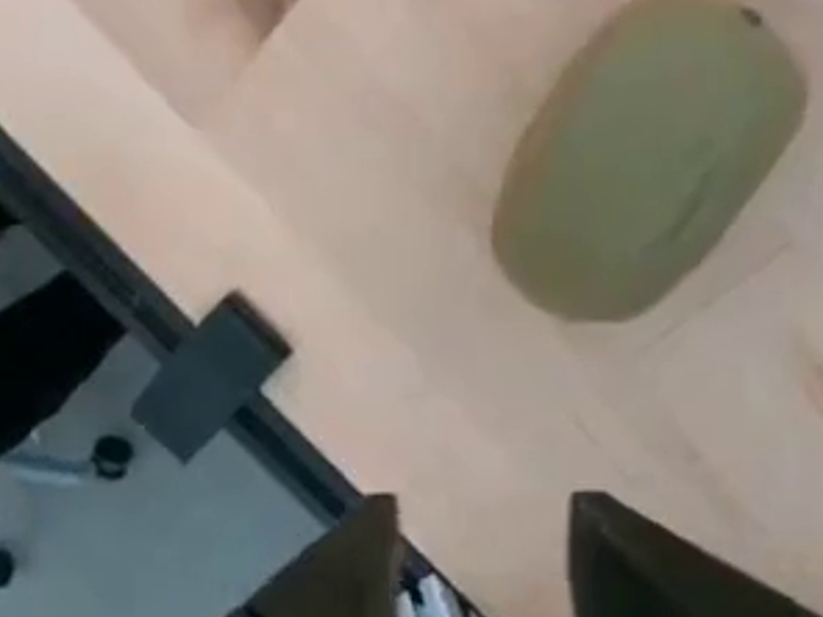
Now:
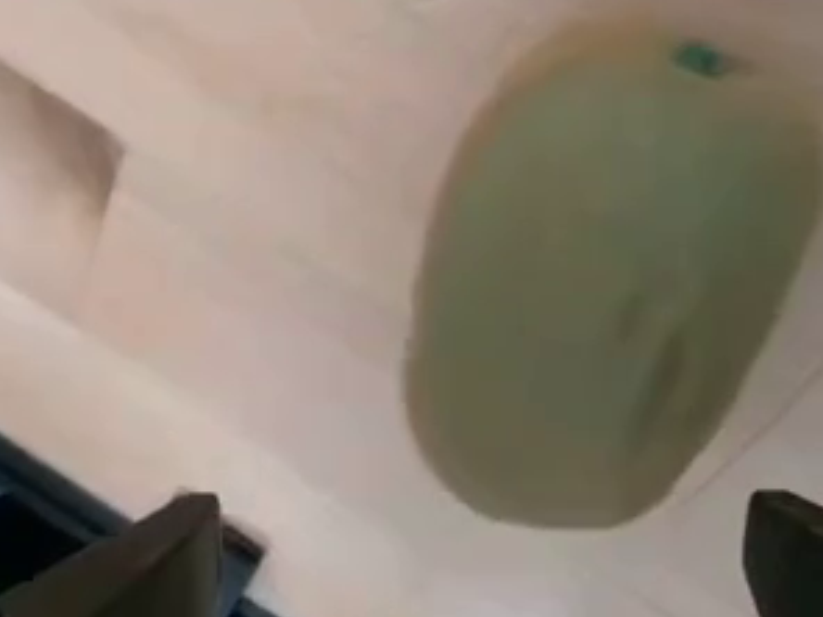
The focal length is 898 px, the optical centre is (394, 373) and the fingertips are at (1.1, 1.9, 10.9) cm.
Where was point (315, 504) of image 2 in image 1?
[354, 316]
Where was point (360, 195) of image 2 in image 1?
[470, 79]
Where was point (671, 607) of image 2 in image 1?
[594, 430]
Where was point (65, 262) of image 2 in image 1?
[209, 80]
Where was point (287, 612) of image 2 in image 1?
[291, 411]
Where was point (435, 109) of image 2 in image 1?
[549, 26]
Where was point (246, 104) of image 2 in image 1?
out of view
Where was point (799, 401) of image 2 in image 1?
[735, 287]
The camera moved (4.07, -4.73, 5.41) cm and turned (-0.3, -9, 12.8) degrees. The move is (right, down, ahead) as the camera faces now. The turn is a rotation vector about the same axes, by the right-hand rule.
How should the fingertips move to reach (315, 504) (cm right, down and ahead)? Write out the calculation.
In image 1: (354, 316)
Lens distortion: small
Corrected for the turn = (354, 316) rotated by (0.3, 9, -12.8) degrees = (482, 306)
Shift in y = 306 - 504 = -198 px
Pixels from centre = 306 - 373 = -67 px
Depth = (focal length * move down - pixels from centre * move ahead) / shift = (898 * (-4.73) - (-67) * 5.41) / (-198) = (-4247.54 - (-362.47)) / (-198) = -3885.07 / (-198) = 19.6 cm
Right of the camera = (x - centre x) * depth / focal length = (315 - 394) * 19.6 / 898 = -1.7 cm
Down from the camera = (y - centre y) * depth / focal length = (504 - 373) * 19.6 / 898 = 2.9 cm
Offset = (right, down, depth) - fingertips = (-1.7, 2.9, 19.6) - (1.1, 1.9, 10.9) = (-2.8, 1.0, 8.7) cm
Between the fingers? no
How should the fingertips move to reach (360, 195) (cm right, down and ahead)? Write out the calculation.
In image 1: (470, 79)
Lens distortion: small
Corrected for the turn = (470, 79) rotated by (0.3, 9, -12.8) degrees = (544, 42)
Shift in x = 544 - 360 = 184 px
Pixels from centre = 544 - 394 = 150 px
Depth = (focal length * move right - pixels from centre * move ahead) / shift = (898 * 4.07 - 150 * 5.41) / 184 = (3654.86 - 811.5) / 184 = 2843.36 / 184 = 15.5 cm
Right of the camera = (x - centre x) * depth / focal length = (360 - 394) * 15.5 / 898 = -0.6 cm
Down from the camera = (y - centre y) * depth / focal length = (195 - 373) * 15.5 / 898 = -3.1 cm
Offset = (right, down, depth) - fingertips = (-0.6, -3.1, 15.5) - (1.1, 1.9, 10.9) = (-1.7, -5.0, 4.6) cm
Between the fingers? no
